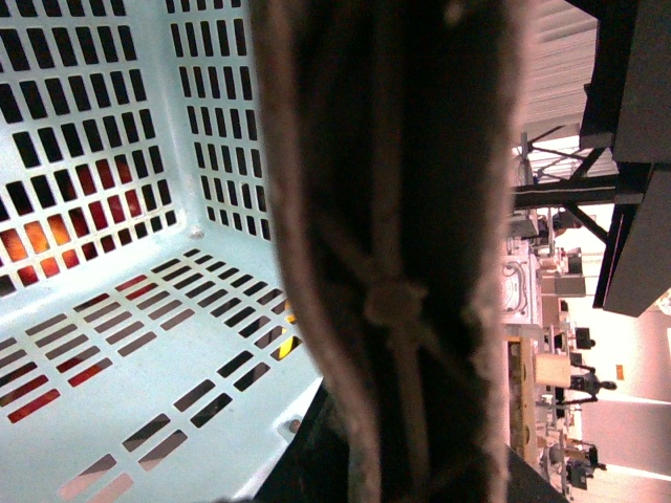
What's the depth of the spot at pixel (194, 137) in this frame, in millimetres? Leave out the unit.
314
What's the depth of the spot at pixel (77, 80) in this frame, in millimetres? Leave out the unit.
261
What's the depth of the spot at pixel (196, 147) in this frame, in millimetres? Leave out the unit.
322
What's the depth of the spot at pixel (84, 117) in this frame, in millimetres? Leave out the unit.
271
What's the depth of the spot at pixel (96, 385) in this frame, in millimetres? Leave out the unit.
239
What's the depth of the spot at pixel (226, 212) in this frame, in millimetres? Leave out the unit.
334
